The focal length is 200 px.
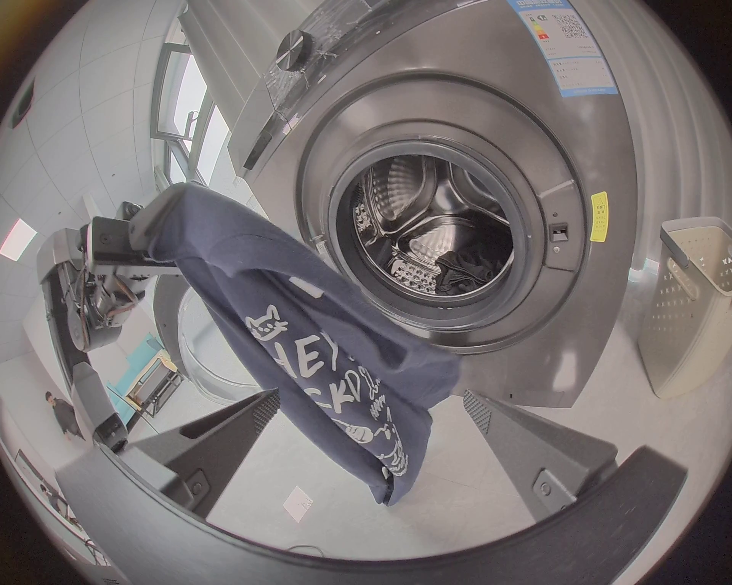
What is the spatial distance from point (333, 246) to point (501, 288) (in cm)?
29.6

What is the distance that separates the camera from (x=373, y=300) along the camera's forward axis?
415mm

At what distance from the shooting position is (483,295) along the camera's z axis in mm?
323

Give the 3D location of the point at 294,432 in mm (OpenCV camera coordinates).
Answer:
(-284, 553, 650)

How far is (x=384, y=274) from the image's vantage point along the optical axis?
1.491 ft

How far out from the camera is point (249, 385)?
0.42 m

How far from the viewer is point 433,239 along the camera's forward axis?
570 mm

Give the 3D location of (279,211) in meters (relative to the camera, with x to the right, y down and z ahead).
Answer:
(-0.183, -0.168, 0.377)

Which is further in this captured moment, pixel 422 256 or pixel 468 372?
pixel 422 256

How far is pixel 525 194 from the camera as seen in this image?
0.531ft

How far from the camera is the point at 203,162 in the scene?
63.36 inches

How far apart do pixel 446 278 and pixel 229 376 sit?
57.1 centimetres

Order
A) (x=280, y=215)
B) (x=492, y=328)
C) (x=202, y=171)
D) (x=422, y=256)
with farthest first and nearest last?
(x=202, y=171), (x=422, y=256), (x=280, y=215), (x=492, y=328)

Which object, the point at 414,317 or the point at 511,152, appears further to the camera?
the point at 414,317

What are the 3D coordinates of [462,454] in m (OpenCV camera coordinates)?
(0.236, 0.402, 0.374)

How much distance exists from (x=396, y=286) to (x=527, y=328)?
0.27 m

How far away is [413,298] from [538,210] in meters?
0.30

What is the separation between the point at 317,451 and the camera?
545mm

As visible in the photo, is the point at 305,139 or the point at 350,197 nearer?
the point at 305,139

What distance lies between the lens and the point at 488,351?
12.71 inches

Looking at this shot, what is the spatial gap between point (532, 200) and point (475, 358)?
30.7cm

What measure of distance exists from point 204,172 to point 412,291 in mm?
2781

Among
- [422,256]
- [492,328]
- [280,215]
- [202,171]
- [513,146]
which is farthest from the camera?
[202,171]
